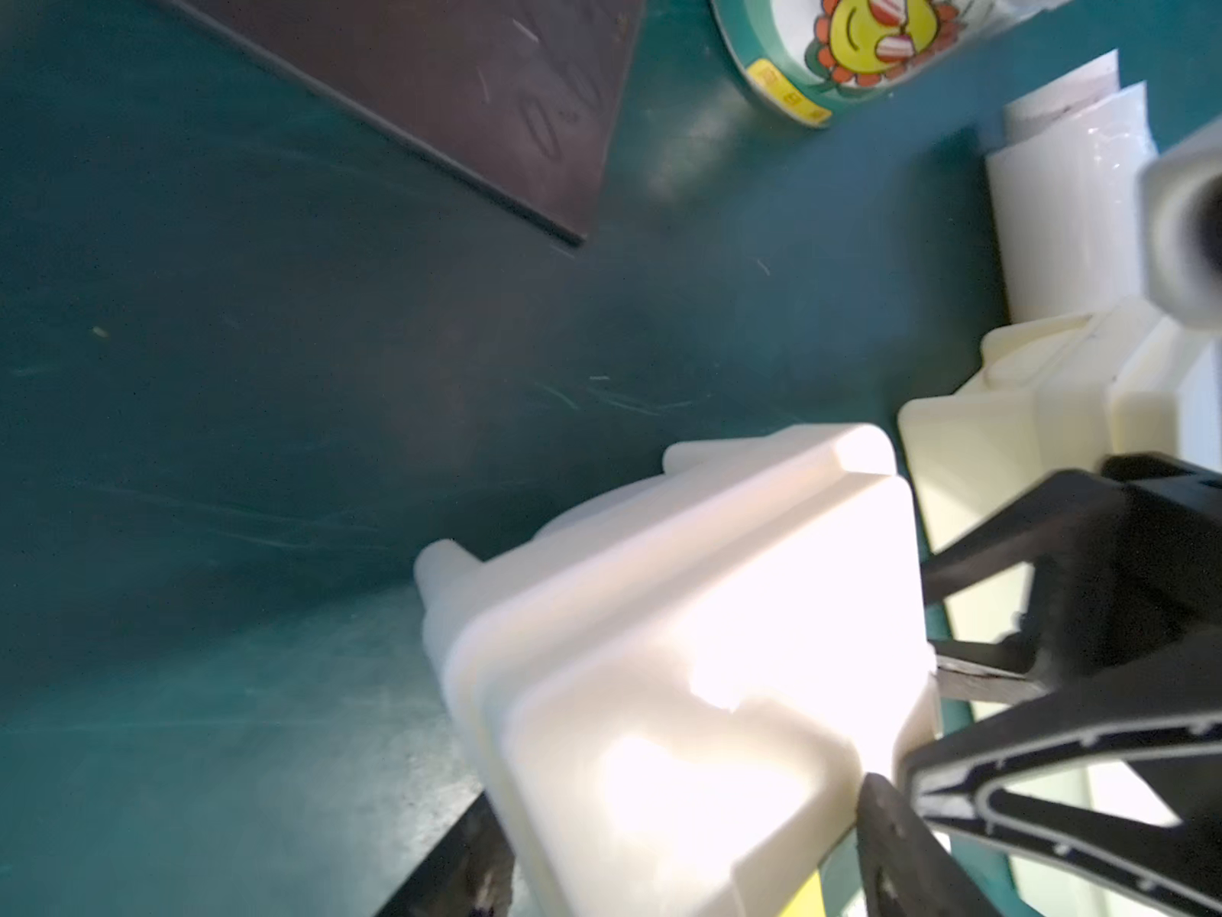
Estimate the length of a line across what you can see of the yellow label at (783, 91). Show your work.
Actual size ~ 2.9 cm
Edge pixels: (751, 64), (822, 123)
Size in the image = sqrt((822 - 751)**2 + (123 - 64)**2) = 92 px
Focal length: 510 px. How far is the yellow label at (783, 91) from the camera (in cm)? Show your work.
Depth = focal length * actual size / size in the image = 510 * 2.9 / 92 = 16.1 cm
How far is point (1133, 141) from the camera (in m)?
0.20
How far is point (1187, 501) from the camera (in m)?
0.13
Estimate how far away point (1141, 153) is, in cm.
19.7
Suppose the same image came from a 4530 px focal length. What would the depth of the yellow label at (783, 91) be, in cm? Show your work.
Depth = focal length * actual size / size in the image = 4530 * 2.9 / 92 = 142.8 cm
